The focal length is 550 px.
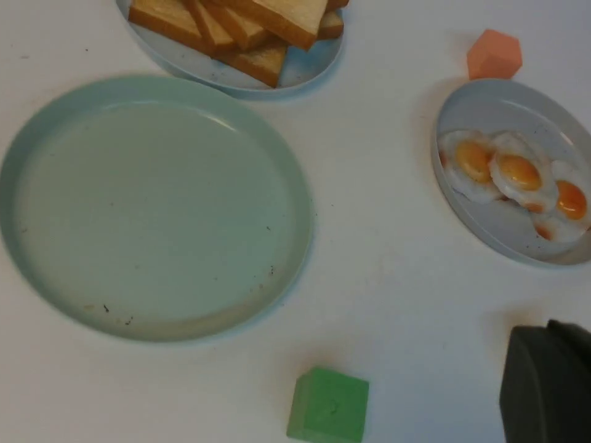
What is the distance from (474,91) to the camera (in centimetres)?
48.9

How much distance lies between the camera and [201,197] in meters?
0.36

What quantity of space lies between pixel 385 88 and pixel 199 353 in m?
0.28

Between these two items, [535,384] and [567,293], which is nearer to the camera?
[535,384]

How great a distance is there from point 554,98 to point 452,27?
0.417 feet

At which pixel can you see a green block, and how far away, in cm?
(328, 407), 29.4 cm

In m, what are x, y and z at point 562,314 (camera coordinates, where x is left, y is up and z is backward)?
(-0.209, -0.073, -0.424)

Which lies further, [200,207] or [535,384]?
[200,207]

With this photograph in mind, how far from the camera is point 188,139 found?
377 millimetres

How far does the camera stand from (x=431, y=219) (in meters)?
0.42

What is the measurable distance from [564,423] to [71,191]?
309mm

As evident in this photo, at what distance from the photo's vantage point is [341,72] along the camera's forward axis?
471 mm

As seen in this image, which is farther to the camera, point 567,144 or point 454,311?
point 567,144

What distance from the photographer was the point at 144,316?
12.40 inches

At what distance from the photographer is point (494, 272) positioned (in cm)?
42.0

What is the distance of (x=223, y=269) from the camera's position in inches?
13.50

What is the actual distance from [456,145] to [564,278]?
14.0 centimetres

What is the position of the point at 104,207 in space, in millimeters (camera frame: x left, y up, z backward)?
(113, 8, -337)
